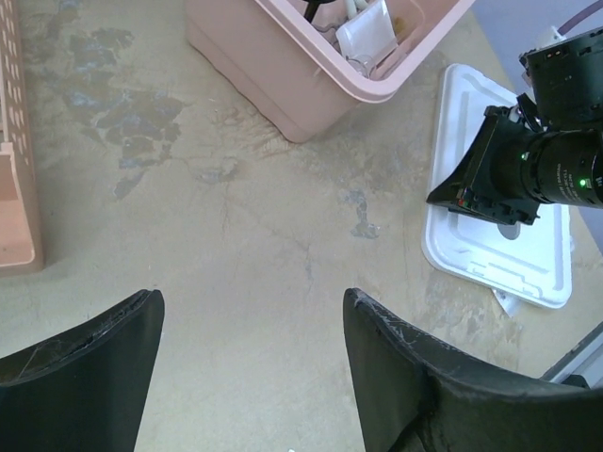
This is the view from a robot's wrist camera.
<question>Project the fingertip-to-lid at x=512, y=258 vector onto the approach axis: how long is it? Use metres.</question>
<answer>0.217 metres</answer>
<question>Is the gripper more to the left than the lid at x=512, y=258 is?</question>
<answer>yes</answer>
